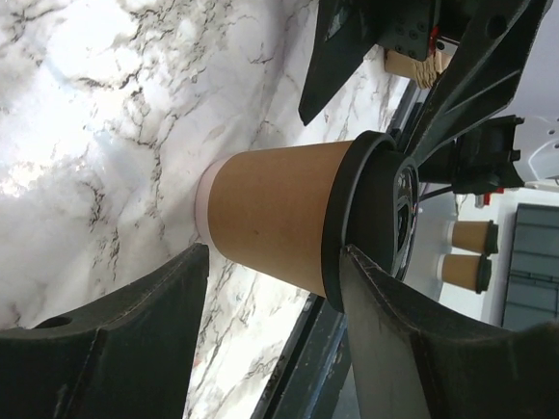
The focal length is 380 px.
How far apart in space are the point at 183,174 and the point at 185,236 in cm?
3.4

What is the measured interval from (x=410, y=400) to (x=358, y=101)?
0.353 metres

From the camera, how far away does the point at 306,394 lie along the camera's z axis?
1.180 ft

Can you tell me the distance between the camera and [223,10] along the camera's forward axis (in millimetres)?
211

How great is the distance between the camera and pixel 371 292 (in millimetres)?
95

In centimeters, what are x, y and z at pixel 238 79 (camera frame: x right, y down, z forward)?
(-2.5, -7.9, 22.8)

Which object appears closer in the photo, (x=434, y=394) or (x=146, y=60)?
(x=434, y=394)

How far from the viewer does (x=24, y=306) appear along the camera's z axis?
14.3 centimetres

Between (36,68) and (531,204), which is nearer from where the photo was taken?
(36,68)

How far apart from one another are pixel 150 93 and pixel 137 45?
0.021m

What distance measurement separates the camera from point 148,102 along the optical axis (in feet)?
0.582

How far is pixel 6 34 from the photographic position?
0.128 meters

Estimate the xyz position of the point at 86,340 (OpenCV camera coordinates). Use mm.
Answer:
(-32, 21, 62)

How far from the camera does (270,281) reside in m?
0.284

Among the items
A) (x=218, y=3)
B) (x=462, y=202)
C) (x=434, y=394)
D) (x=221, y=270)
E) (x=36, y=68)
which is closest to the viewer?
(x=434, y=394)

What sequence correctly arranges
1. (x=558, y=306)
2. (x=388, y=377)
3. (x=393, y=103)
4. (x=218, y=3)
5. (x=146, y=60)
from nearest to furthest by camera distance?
(x=388, y=377) → (x=146, y=60) → (x=218, y=3) → (x=393, y=103) → (x=558, y=306)

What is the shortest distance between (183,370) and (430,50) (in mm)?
223

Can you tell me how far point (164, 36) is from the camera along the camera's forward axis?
18.0cm

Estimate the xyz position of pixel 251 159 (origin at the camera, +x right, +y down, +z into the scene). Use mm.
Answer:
(-15, -27, 203)

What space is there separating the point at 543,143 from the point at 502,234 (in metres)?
2.500

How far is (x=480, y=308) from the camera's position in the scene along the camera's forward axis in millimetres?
2300

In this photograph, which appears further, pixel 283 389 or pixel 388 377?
pixel 283 389

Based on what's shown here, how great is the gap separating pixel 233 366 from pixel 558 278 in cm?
264.4
